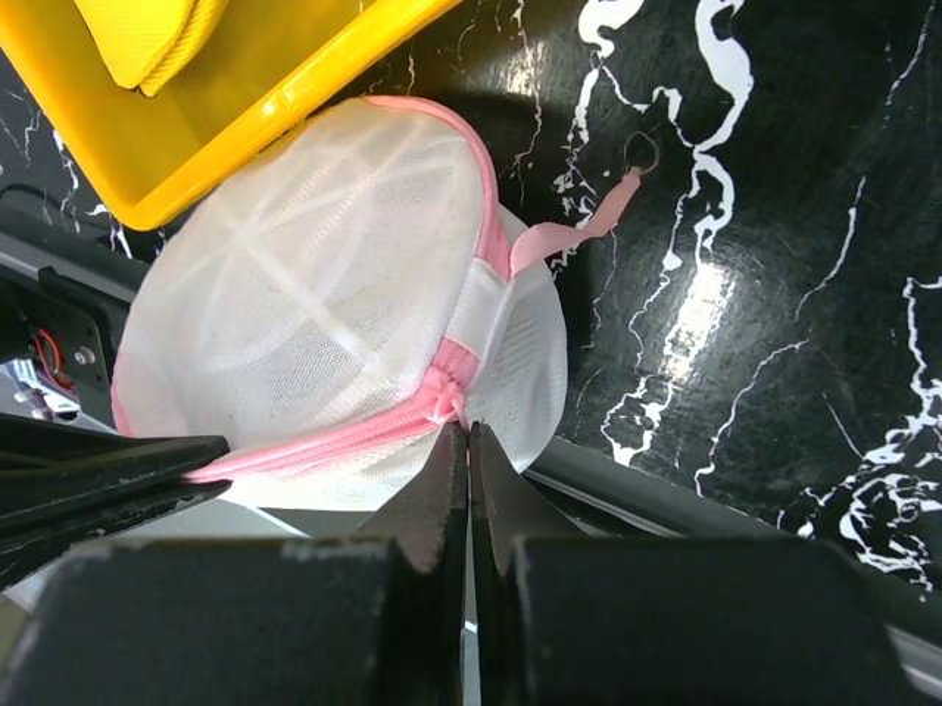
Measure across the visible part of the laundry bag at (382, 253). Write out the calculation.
Physical size ≈ 13.9 cm
Edges: (297, 507), (433, 103)
Size in pixels = √((433 - 297)² + (507 - 103)²) = 426 px
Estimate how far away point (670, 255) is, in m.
0.227
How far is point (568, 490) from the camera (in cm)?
30.8
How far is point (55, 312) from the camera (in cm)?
41.8
